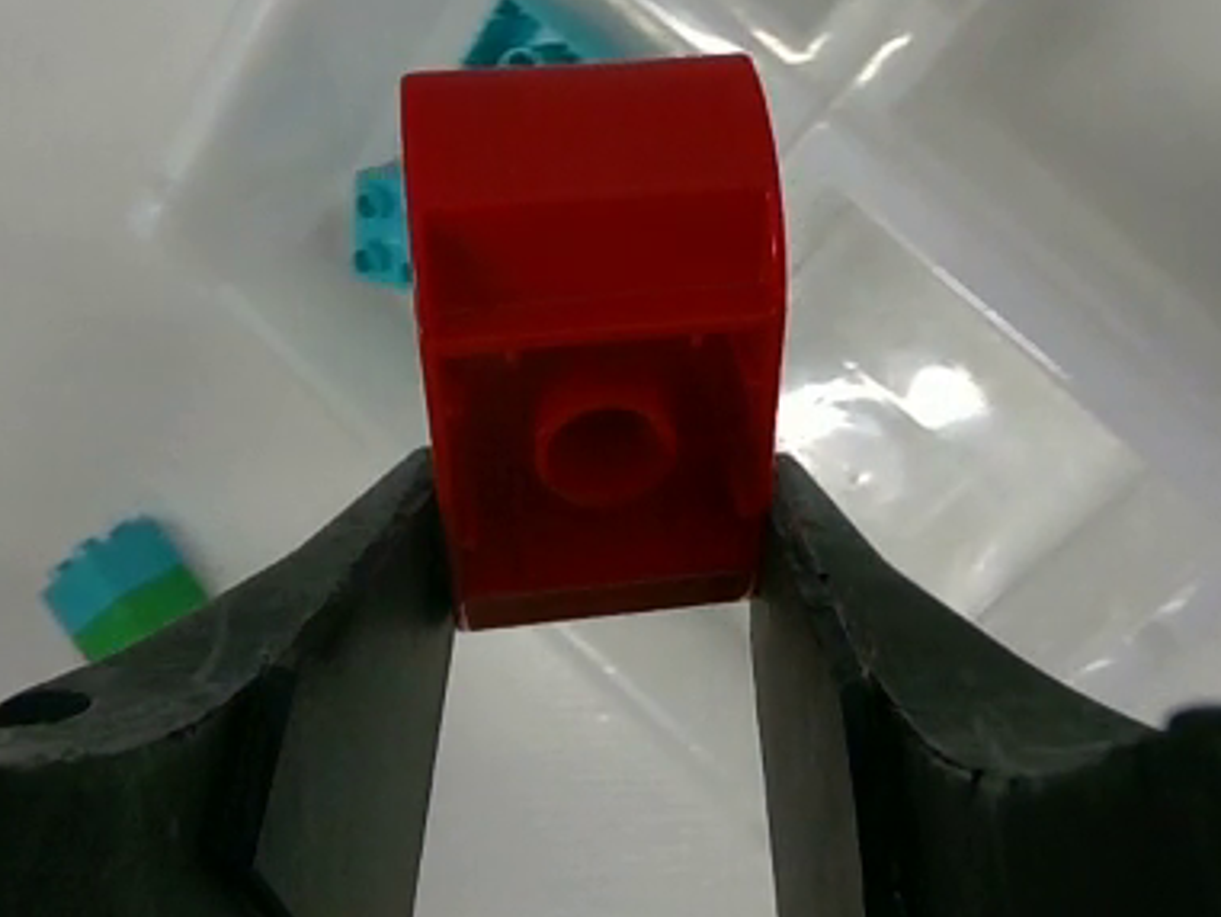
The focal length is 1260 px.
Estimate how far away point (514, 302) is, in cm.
10.7
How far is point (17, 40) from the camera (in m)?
0.41
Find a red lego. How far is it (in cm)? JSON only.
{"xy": [597, 335], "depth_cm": 10.6}
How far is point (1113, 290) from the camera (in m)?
0.30
